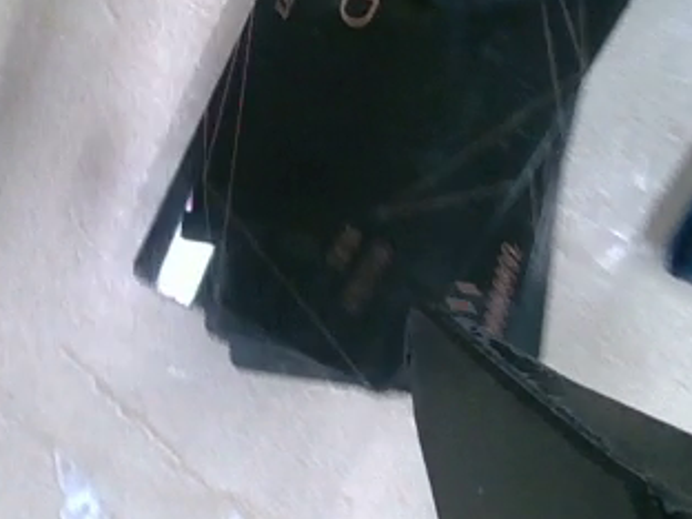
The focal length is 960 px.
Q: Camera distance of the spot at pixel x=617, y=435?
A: Around 99 millimeters
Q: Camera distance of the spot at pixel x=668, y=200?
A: Around 182 millimeters
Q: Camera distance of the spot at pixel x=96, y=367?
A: Around 199 millimeters
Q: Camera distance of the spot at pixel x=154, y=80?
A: Around 175 millimeters
